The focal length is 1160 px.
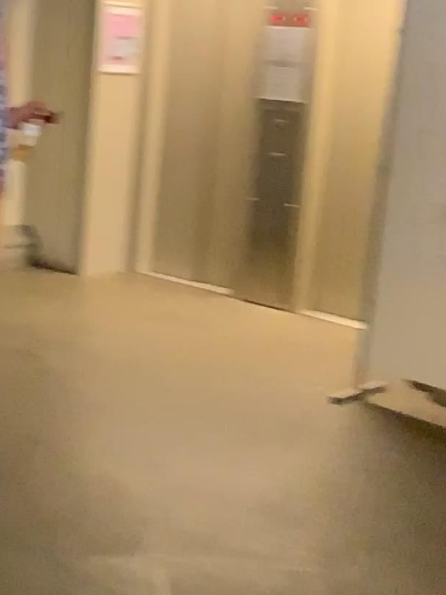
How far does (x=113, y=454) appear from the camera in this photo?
429cm

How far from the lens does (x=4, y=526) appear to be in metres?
3.57

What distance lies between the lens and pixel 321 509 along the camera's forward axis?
3979 millimetres

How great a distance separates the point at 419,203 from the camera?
5.04m
